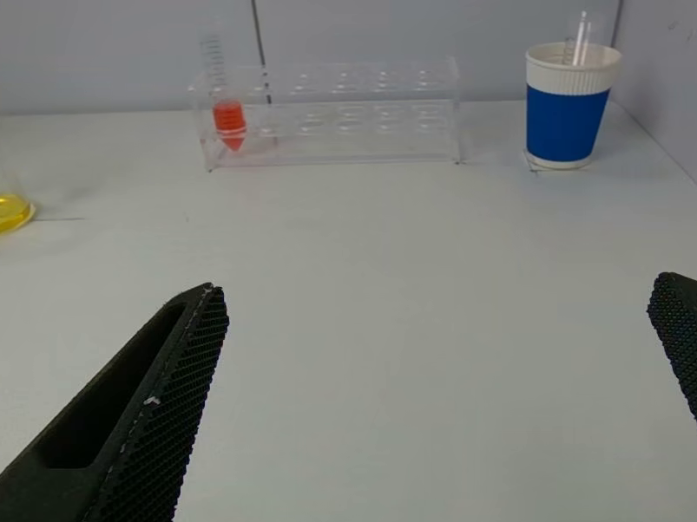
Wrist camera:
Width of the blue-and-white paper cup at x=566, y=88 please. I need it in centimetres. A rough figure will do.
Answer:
6
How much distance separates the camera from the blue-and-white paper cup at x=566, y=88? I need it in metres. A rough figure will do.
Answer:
0.45
